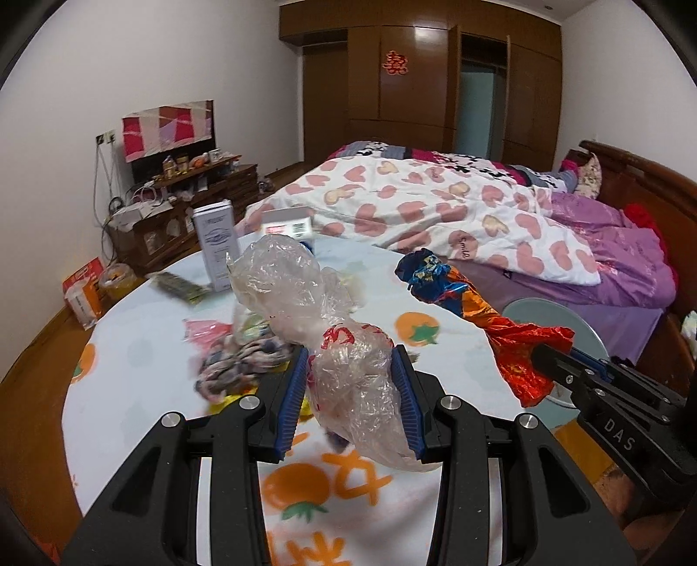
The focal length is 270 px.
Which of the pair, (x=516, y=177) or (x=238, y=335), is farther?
(x=516, y=177)

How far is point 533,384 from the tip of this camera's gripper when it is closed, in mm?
131

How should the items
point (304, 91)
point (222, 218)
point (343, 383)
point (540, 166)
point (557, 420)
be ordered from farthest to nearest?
point (304, 91)
point (540, 166)
point (222, 218)
point (557, 420)
point (343, 383)

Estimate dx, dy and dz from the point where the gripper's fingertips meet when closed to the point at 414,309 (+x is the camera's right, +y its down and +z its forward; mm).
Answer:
(86, -5, 212)

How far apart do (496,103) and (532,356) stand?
4209mm

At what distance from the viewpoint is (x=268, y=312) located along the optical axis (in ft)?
0.425

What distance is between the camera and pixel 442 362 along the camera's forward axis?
0.906ft

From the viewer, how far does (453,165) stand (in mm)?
1476

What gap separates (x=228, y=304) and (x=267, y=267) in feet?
0.872

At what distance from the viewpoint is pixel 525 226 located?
0.800 m

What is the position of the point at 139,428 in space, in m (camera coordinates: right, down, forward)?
(-0.222, 0.151, 0.189)

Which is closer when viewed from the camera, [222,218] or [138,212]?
[222,218]

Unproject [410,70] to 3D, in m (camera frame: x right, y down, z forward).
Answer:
(0.723, -2.545, 2.353)

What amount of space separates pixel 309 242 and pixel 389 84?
325.4cm

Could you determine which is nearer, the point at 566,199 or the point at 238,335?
the point at 238,335

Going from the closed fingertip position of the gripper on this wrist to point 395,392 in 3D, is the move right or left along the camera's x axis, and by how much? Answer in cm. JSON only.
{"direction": "right", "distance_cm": 1.9}

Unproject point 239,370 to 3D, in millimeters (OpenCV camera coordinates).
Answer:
(-102, 79, 230)

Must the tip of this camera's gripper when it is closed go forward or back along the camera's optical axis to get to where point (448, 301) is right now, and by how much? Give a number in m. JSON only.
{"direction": "forward", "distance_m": 0.023}

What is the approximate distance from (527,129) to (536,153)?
0.309m

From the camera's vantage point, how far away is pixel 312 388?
11.1 centimetres

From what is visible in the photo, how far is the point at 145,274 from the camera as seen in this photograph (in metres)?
1.410

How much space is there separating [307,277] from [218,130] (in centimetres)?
288.2

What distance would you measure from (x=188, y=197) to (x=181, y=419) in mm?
2060

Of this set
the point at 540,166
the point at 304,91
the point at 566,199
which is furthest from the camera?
the point at 304,91

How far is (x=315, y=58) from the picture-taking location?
2945mm

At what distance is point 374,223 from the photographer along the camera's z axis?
87.0 cm

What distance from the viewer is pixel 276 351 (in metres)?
0.224
